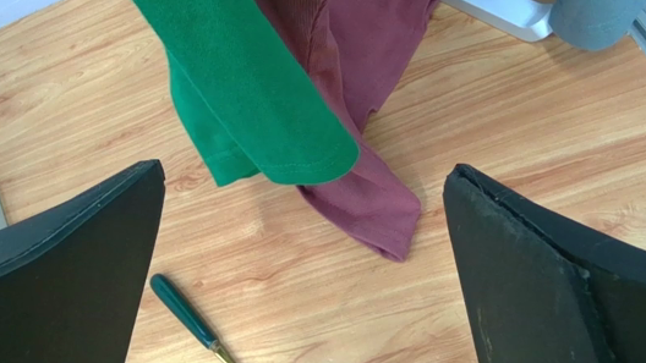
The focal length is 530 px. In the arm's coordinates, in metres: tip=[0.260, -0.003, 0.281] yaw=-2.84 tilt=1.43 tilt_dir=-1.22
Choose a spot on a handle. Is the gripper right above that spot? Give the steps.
Handle: pixel (167, 290)
Going straight down, the gripper lands at: (426, 329)
Offset right in the picture ≈ -0.209 m
Offset up in the picture ≈ 0.039 m
Picture right, in the arm's axes = (cos(yaw), sin(yaw)) = (cos(-2.84), sin(-2.84)) = (-0.955, -0.297)
Picture up, in the arm's axes = (-sin(yaw), cos(yaw)) = (0.297, -0.955)
Move = offset right × picture right + offset up × picture up = -0.209 × (-0.955, -0.297) + 0.039 × (0.297, -0.955) = (0.211, 0.025) m
Goal = tip + move = (0.260, -0.003) + (0.211, 0.025) = (0.471, 0.022) m
Length of the move = √(0.211² + 0.025²) = 0.212 m
Lined up (within 0.02 m)? 0.212 ≥ 0.02, so no
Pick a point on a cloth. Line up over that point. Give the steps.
Cloth: pixel (348, 12)
Going straight down, the gripper lands at: (426, 329)
Offset right in the picture ≈ -0.029 m
Offset up in the picture ≈ 0.245 m
Picture right, in the arm's axes = (cos(yaw), sin(yaw)) = (cos(-2.84), sin(-2.84)) = (-0.955, -0.297)
Picture up, in the arm's axes = (-sin(yaw), cos(yaw)) = (0.297, -0.955)
Move = offset right × picture right + offset up × picture up = -0.029 × (-0.955, -0.297) + 0.245 × (0.297, -0.955) = (0.100, -0.225) m
Goal = tip + move = (0.260, -0.003) + (0.100, -0.225) = (0.360, -0.228) m
Length of the move = √(0.100² + (-0.225)²) = 0.246 m
Already lined up (within 0.02 m)? 0.246 ≥ 0.02, so no
